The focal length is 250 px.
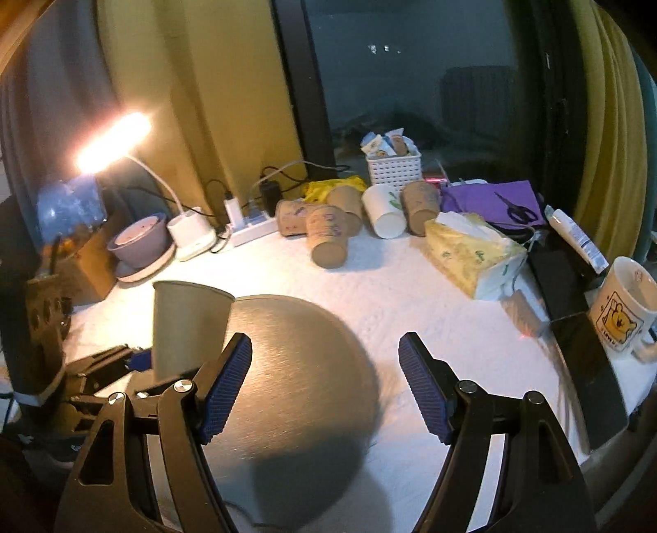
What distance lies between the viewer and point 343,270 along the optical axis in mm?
368

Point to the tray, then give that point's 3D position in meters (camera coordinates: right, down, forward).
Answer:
(296, 369), at (-0.030, 0.103, 0.243)

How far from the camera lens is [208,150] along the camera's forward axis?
45.8cm

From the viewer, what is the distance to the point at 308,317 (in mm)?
302

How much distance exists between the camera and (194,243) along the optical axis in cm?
51.3

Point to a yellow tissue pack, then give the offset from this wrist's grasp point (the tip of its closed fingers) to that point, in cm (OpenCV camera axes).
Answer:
(472, 254), offset (16.9, -5.2, 12.7)

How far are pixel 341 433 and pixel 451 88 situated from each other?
2.679 ft

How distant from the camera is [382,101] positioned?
509 mm

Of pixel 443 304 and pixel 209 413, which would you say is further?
pixel 443 304

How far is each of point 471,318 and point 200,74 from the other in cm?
59.9

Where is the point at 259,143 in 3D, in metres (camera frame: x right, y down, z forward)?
(-0.134, -0.254, 0.459)

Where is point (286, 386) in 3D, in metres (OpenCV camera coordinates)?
(-0.038, 0.117, 0.228)

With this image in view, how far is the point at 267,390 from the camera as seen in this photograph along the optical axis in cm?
22.7

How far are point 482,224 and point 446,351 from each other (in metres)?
0.169

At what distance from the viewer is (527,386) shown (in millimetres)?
164

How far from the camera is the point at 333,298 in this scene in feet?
1.068

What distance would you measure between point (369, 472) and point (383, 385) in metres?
0.085

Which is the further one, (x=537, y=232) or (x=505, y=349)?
(x=537, y=232)
